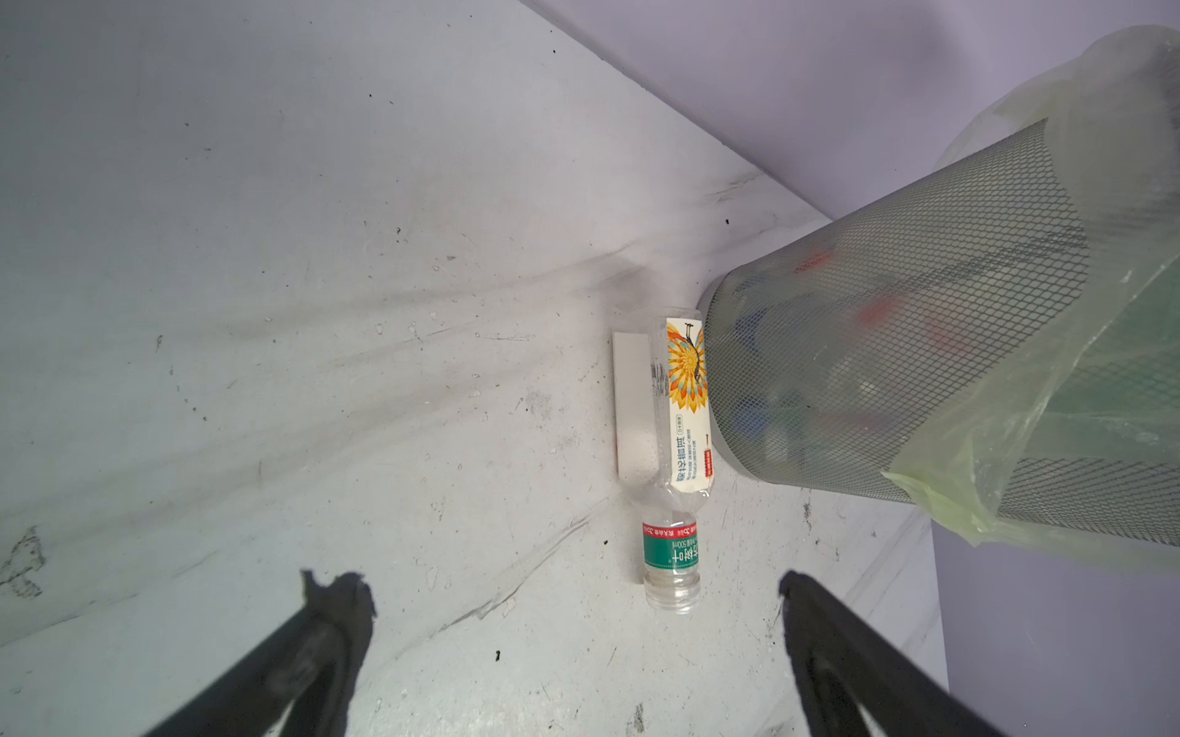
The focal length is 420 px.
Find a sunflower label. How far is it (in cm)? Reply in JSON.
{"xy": [686, 339], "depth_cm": 29.8}
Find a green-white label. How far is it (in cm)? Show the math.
Pixel: (670, 543)
Endpoints: (644, 547), (697, 545)
Size in the image = sqrt((697 - 644)^2 + (547 - 545)^2) = 53 px
Physical size ≈ 3.7 cm
Distance from the camera = focal length * physical size / size in the image = 420 * 3.7 / 53 = 29.3 cm
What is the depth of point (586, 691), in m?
0.290
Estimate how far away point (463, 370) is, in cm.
27.5
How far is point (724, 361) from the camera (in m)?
0.358
